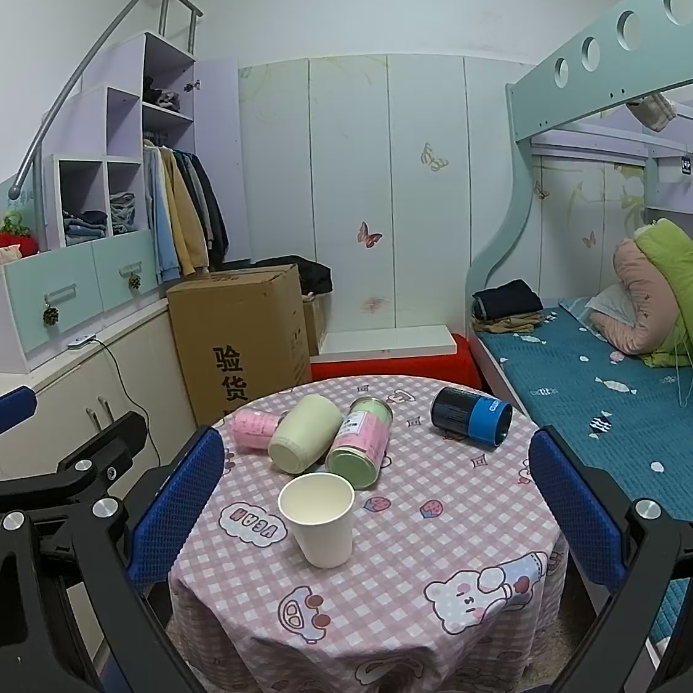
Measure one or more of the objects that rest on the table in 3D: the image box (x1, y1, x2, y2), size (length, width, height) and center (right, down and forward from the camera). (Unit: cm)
1. white paper cup: [278, 473, 355, 569], [7.4, 6.8, 8.6], [-3.0, 19.0, 36.6] cm

